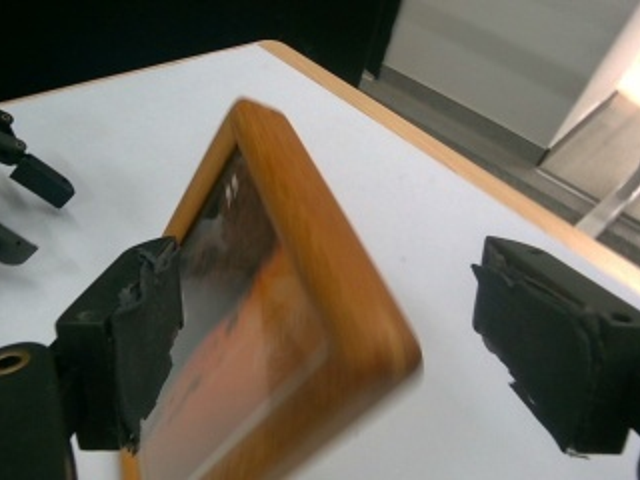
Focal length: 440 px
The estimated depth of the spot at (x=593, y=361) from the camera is 6.9 centimetres.
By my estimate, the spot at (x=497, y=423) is 26.5 centimetres from the camera.
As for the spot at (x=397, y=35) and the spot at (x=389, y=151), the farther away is the spot at (x=397, y=35).
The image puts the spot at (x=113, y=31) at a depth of 80.9 centimetres.
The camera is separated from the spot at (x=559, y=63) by 152.3 centimetres.
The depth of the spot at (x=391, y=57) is 192.9 centimetres.
